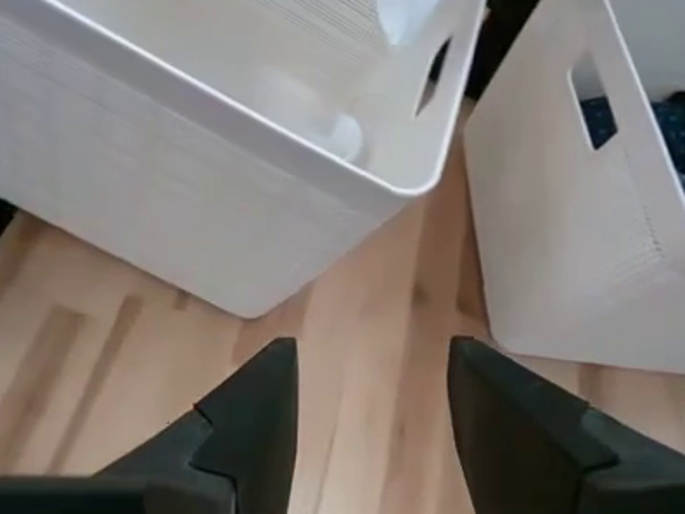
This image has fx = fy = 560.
Figure out whether the point at (383, 450) or the point at (151, 16) is nearer the camera. Tell me briefly. Answer: The point at (383, 450) is nearer.
Is the point at (196, 483) or is the point at (102, 411) the farther one from the camera? Tell me briefly. Answer: The point at (102, 411) lies farther out.
Along the viewing direction, how far away is the point at (680, 274) (millimetres)? A rough figure will do. Tell me briefly. Answer: Estimated at 337 millimetres.
Could you estimate how far the point at (121, 168) is from the camera (millimetres)? A rough figure will do. Tell me briefly. Answer: I'd say 297 millimetres.
